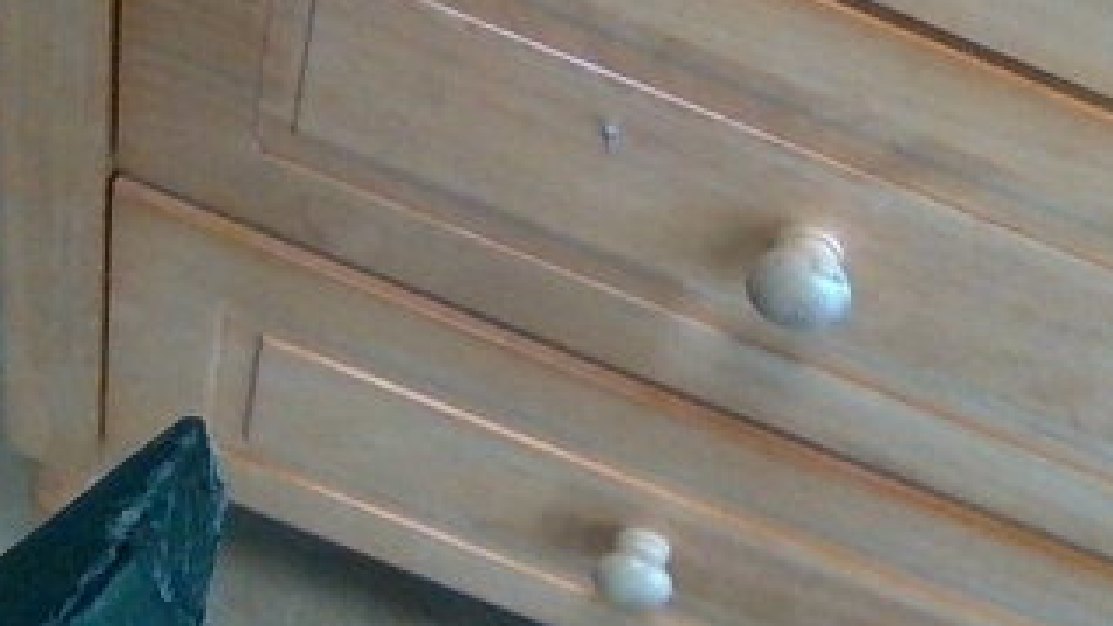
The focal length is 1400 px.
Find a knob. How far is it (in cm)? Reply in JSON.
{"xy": [799, 285], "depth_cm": 33.1}
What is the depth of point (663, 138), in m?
0.337
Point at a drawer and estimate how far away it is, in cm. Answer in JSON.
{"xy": [393, 424], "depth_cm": 44.1}
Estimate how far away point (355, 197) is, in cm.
37.8
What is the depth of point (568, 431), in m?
0.422
